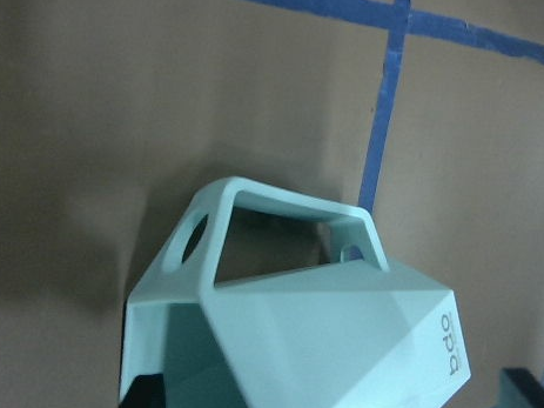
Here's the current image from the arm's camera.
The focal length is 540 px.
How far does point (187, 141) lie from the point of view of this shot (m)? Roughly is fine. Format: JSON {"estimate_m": 0.18}
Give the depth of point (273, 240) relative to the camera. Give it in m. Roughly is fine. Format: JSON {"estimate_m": 0.21}
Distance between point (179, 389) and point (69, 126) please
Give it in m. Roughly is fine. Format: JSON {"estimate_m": 0.10}
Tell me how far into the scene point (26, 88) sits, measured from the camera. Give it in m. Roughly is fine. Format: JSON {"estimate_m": 0.14}
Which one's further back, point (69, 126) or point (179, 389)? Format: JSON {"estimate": "point (179, 389)"}
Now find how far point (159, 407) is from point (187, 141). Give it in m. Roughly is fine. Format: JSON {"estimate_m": 0.08}
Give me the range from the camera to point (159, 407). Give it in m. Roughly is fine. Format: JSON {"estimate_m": 0.14}
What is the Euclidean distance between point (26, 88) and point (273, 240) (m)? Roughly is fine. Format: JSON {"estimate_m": 0.10}
